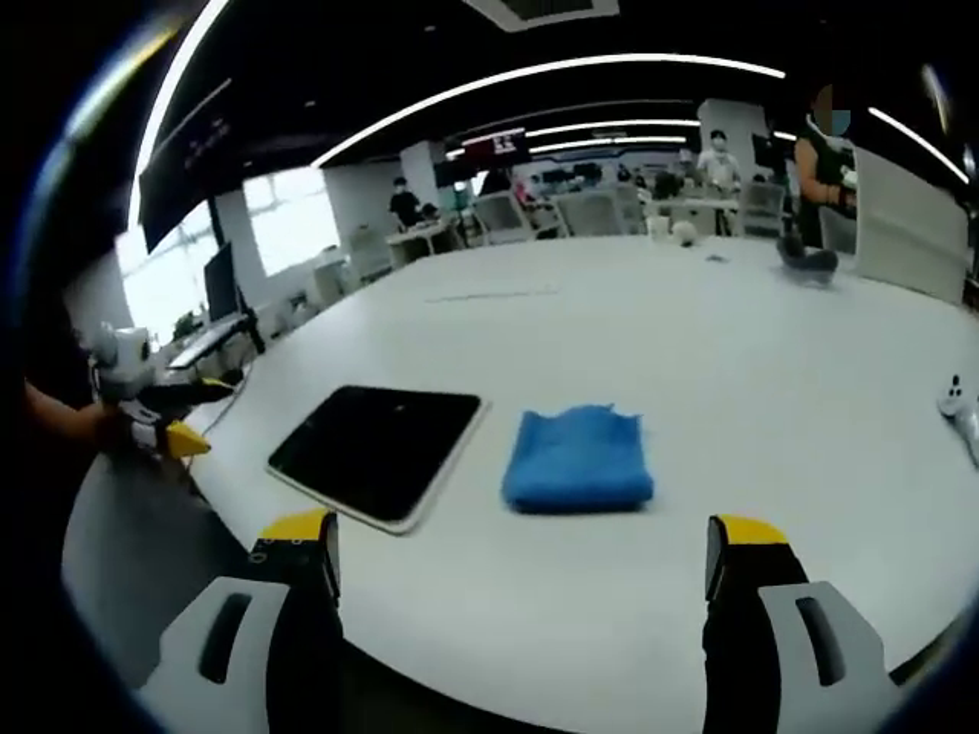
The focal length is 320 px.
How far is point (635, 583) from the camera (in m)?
0.142
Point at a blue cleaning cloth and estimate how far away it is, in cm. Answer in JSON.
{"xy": [575, 462], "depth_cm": 20.9}
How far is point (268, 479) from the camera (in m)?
0.264
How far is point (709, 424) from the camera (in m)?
0.230
